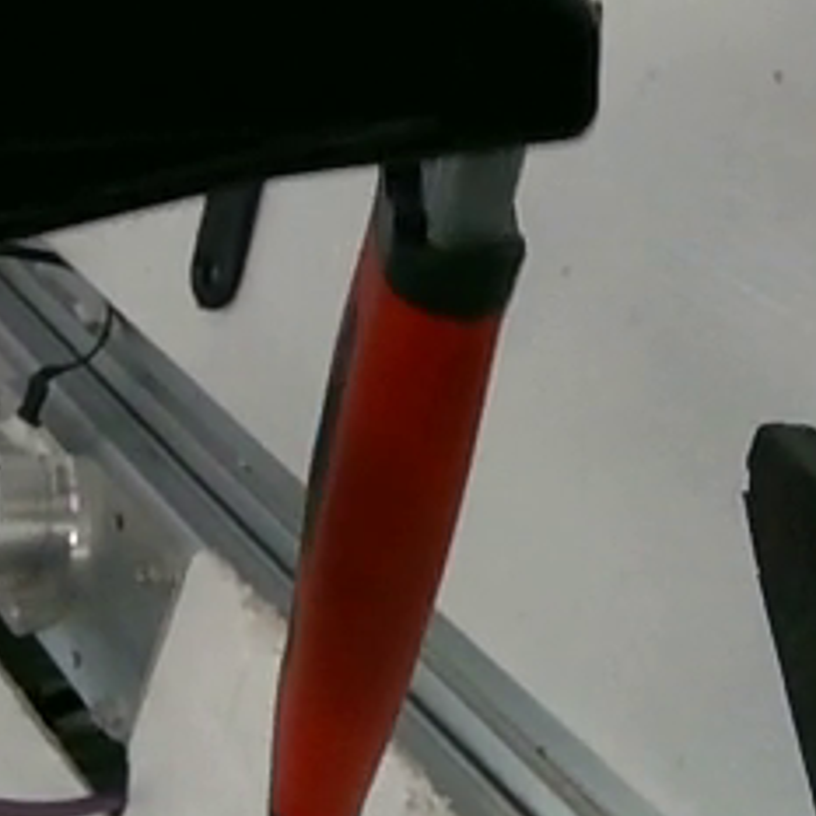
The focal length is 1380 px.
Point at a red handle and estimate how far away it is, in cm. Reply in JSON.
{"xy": [415, 351], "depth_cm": 13.7}
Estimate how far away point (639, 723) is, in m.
0.34
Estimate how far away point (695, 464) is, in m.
0.33
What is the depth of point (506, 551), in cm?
37.3
